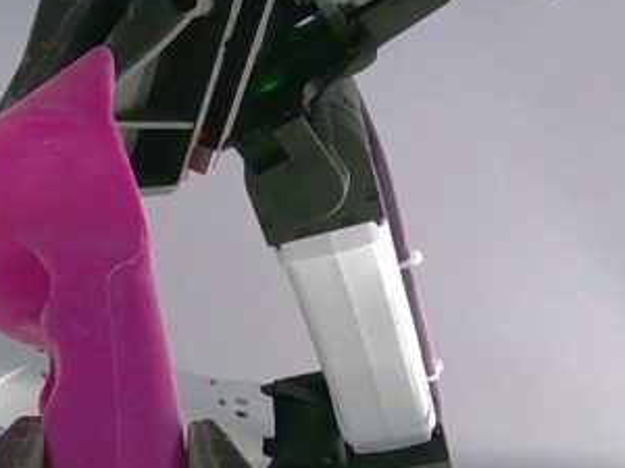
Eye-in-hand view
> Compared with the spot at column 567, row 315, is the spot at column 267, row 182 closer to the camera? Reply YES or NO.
YES.
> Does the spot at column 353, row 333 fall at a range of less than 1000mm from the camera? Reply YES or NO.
YES.
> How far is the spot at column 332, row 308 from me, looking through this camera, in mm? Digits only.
472
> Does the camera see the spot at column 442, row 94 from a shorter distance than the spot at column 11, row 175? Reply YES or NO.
NO.
